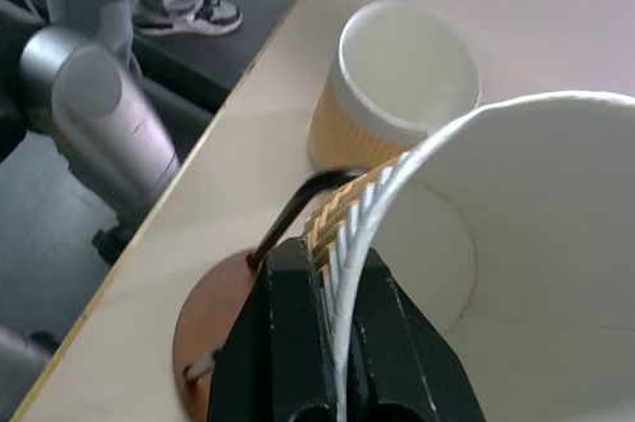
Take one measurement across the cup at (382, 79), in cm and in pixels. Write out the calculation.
Real span ≈ 8.8 cm
Endpoints: (311, 125), (456, 34)
Span in the image = √((456 − 311)² + (125 − 34)²) = 171 px
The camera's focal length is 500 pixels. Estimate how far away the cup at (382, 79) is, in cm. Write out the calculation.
Distance from the camera = focal length × real span / span in the image = 500 × 8.8 / 171 = 25.7 cm
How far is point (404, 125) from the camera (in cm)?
23.0
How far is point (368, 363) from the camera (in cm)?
6.1
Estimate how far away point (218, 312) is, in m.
0.256
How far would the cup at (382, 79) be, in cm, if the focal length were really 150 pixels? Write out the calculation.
Distance from the camera = focal length × real span / span in the image = 150 × 8.8 / 171 = 7.7 cm
